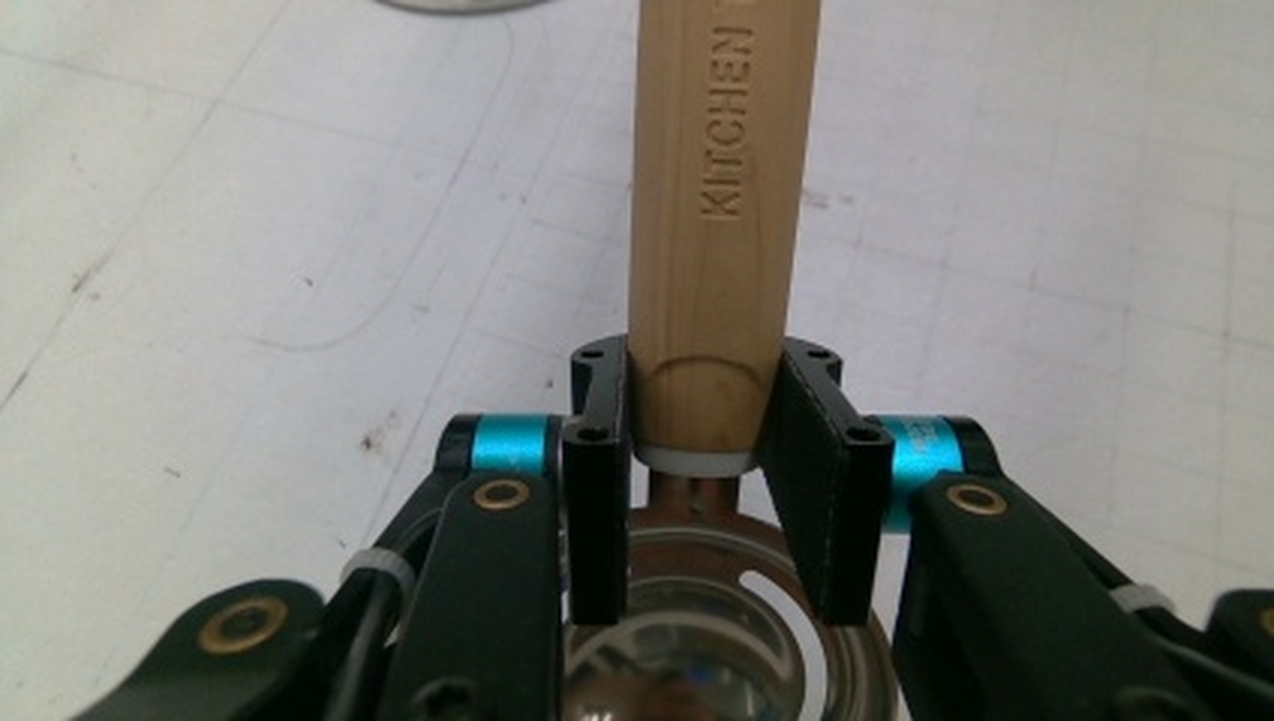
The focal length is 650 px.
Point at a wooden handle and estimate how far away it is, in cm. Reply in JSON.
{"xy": [722, 49], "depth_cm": 8.5}
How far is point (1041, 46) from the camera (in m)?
0.209
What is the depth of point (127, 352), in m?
0.195
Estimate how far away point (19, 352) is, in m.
0.199
